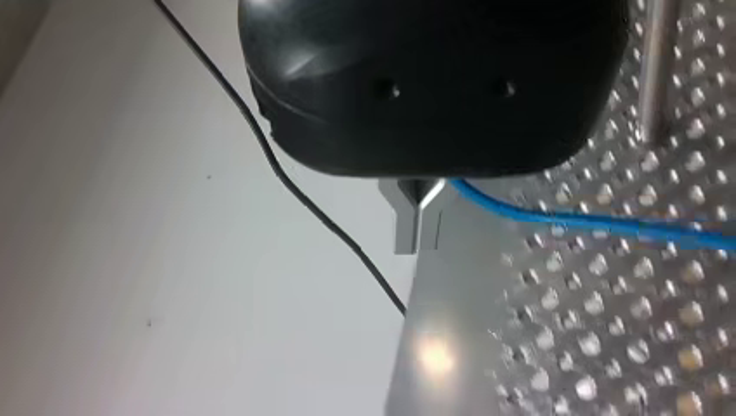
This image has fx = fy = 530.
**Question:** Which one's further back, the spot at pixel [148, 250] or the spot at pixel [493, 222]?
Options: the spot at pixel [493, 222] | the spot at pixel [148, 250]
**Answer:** the spot at pixel [148, 250]

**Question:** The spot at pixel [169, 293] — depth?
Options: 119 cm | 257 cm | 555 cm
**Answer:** 119 cm

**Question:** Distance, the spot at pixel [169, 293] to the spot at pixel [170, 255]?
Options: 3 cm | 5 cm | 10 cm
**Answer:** 10 cm

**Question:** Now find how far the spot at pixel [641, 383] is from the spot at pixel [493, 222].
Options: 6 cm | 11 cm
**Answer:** 11 cm

